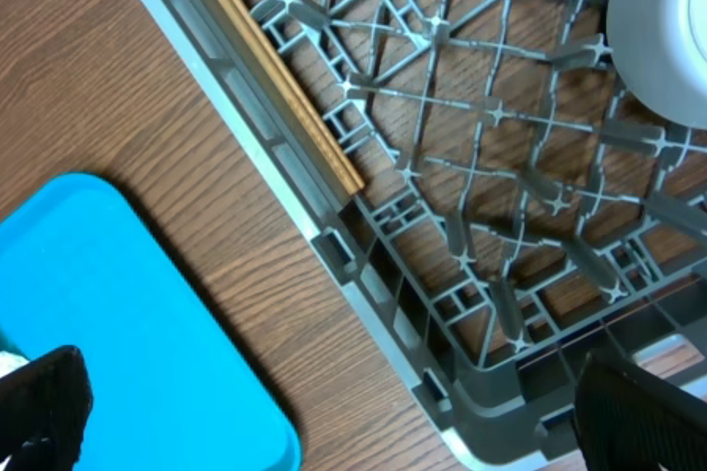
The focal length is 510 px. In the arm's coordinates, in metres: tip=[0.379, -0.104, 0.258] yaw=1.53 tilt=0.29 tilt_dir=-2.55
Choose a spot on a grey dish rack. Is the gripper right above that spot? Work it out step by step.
Grey dish rack: at (487, 380)
Where the gripper would land: (399, 168)
Offset right in the image ≈ 0.064 m
Offset up in the image ≈ -0.136 m
Image right, in the arm's axes = (cos(yaw), sin(yaw)) = (cos(1.53), sin(1.53)) = (0.041, 0.999)
Image up, in the arm's axes = (-sin(yaw), cos(yaw)) = (-0.999, 0.041)
Move = offset right × image right + offset up × image up = 0.064 × (0.041, 0.999) + (-0.136) × (-0.999, 0.041) = (0.138, 0.058) m
Target = tip + move = (0.379, -0.104) + (0.138, 0.058) = (0.517, -0.046) m
Distance to move = √(0.138² + 0.058²) = 0.150 m
Lined up (within 0.02 m)? 0.150 ≥ 0.02, so no
